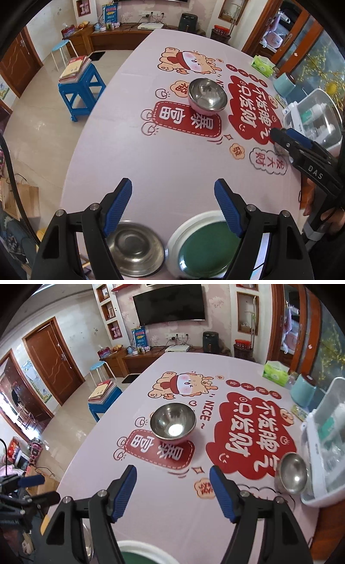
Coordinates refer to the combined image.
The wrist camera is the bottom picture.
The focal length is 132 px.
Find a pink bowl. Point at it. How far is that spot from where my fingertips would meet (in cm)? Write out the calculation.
Where the fingertips would meet: at (173, 468), depth ≈ 12.9 cm
Pink bowl: at (173, 422), depth ≈ 36.9 cm
Forward = object depth - fingertip depth = 36.9 - 12.9 = 24.0 cm
Right of the fingertips ≈ -0.1 cm
Down from the fingertips ≈ -6.5 cm
Straight-line distance = sqrt(forward^2 + right^2 + down^2) = sqrt(24.0^2 + (-0.1)^2 + (-6.5)^2) = 24.9 cm
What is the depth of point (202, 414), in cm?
42.0
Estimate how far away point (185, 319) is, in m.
1.388
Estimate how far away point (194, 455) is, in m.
0.341
